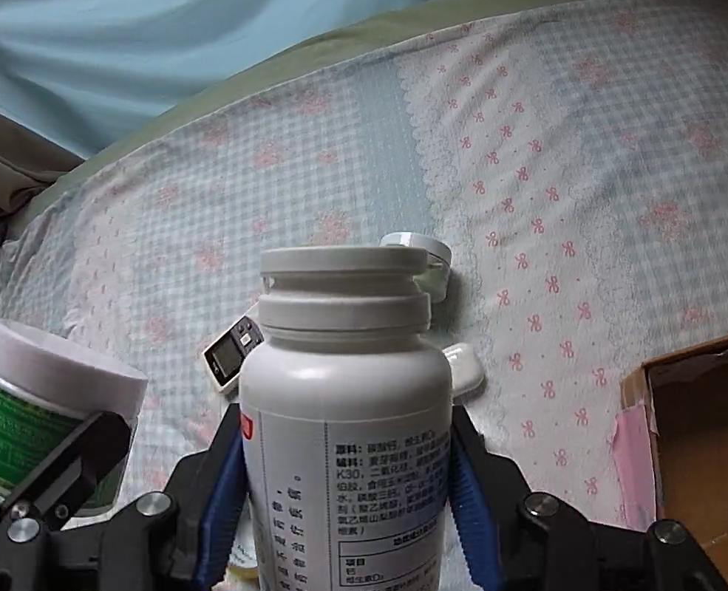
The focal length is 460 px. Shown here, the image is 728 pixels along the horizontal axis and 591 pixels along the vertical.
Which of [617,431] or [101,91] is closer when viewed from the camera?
[617,431]

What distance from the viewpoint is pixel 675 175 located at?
0.372m

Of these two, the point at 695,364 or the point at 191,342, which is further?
the point at 191,342

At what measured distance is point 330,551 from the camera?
3.23 inches

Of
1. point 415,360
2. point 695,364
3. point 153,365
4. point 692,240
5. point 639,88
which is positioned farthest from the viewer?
point 153,365

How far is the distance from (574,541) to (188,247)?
1.927 feet

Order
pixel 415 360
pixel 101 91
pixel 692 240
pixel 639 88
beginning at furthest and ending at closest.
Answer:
pixel 101 91, pixel 639 88, pixel 692 240, pixel 415 360

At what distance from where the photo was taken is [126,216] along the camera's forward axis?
0.648 metres

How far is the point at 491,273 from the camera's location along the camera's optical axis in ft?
1.384

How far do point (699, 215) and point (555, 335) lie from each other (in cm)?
19.8

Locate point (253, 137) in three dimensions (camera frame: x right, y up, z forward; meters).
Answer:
(-0.152, 0.222, 0.594)

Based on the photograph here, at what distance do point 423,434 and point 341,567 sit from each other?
0.034 meters

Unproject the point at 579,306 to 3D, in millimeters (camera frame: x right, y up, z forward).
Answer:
(195, -9, 380)

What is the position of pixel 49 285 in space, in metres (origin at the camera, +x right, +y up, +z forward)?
(-0.578, 0.021, 0.689)

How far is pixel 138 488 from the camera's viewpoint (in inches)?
19.00

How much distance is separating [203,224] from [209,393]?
0.752 feet

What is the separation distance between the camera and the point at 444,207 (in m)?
0.460

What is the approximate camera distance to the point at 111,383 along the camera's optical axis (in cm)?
12.9

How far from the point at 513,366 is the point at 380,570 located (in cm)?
33.1

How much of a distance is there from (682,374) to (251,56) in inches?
37.60

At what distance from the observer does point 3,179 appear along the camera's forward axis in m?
0.769

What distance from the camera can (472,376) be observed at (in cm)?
38.6
